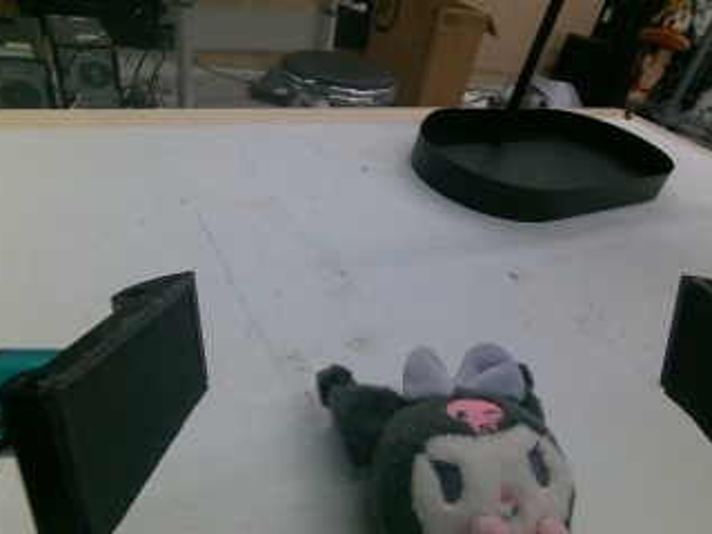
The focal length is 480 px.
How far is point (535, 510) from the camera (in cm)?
13.9
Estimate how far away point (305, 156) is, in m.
0.396
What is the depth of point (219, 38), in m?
1.680
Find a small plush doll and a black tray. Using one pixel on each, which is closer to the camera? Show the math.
Small plush doll: pixel (452, 441), depth ≈ 14.8 cm
Black tray: pixel (523, 163), depth ≈ 48.2 cm
Depths: 14.8 < 48.2
Closer: small plush doll
